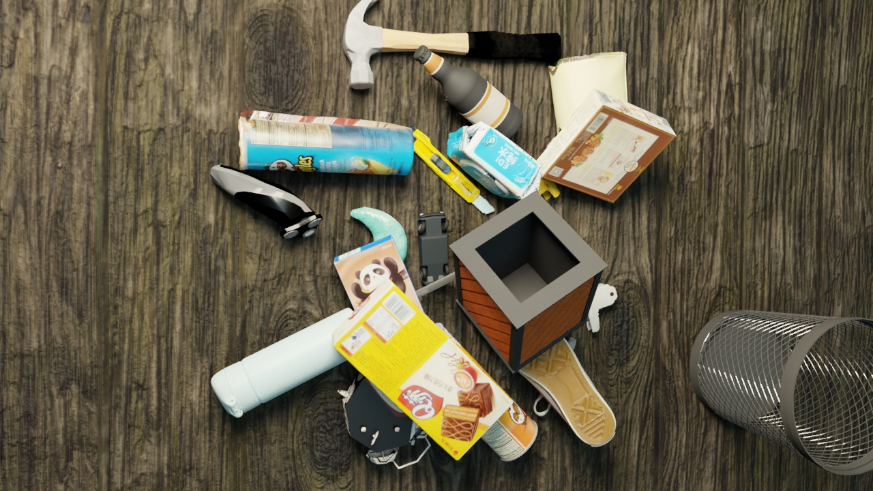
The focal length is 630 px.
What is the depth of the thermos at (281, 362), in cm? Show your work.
Opposite edges: (211, 386), (352, 312)
True size parallel to the image plane ≈ 21.5 cm
Size in pixels = √((352 - 211)² + (386 - 312)²) = 159 px
Depth = focal length · true size / size in pixels = 630 · 21.5 / 159 = 85.2 cm
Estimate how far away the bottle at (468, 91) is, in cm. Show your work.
Opposite edges: (415, 49), (516, 133)
True size parallel to the image plane ≈ 18.5 cm
Size in pixels = √((516 - 415)² + (133 - 49)²) = 131 px
Depth = focal length · true size / size in pixels = 630 · 18.5 / 131 = 89.0 cm
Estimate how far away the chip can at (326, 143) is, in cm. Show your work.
Opposite edges: (238, 140), (413, 147)
True size parallel to the image plane ≈ 23.7 cm
Size in pixels = √((413 - 238)² + (147 - 140)²) = 175 px
Depth = focal length · true size / size in pixels = 630 · 23.7 / 175 = 85.3 cm
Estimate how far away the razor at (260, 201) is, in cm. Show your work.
Opposite edges: (219, 165), (310, 236)
True size parallel to the image plane ≈ 15.5 cm
Size in pixels = √((310 - 219)² + (236 - 165)²) = 115 px
Depth = focal length · true size / size in pixels = 630 · 15.5 / 115 = 84.9 cm
